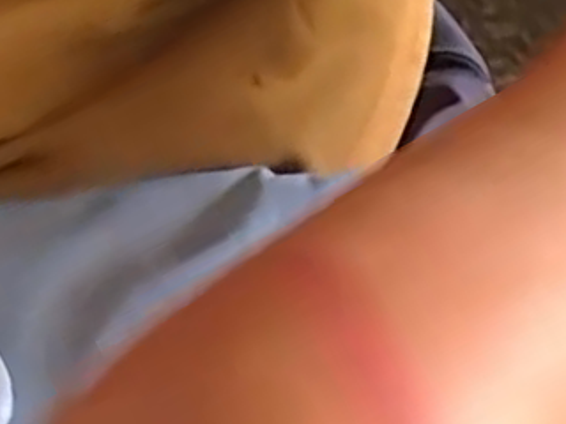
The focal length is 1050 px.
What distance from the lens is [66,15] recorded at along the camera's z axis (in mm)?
219

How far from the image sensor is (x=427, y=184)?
0.387 feet

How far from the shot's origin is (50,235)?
24.4cm

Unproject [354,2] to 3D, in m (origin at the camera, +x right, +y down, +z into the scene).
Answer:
(0.021, -0.061, 0.304)

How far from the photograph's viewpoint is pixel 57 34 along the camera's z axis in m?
0.22

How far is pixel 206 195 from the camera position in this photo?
0.829 ft

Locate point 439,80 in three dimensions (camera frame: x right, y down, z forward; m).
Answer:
(0.052, -0.044, 0.354)

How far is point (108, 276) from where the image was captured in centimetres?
23.9

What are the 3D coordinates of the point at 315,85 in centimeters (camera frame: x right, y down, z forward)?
(0.9, -3.4, 28.4)

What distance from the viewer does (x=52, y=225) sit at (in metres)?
0.25

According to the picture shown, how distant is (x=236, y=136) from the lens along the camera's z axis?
10.24 inches

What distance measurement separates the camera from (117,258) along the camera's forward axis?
0.793 ft
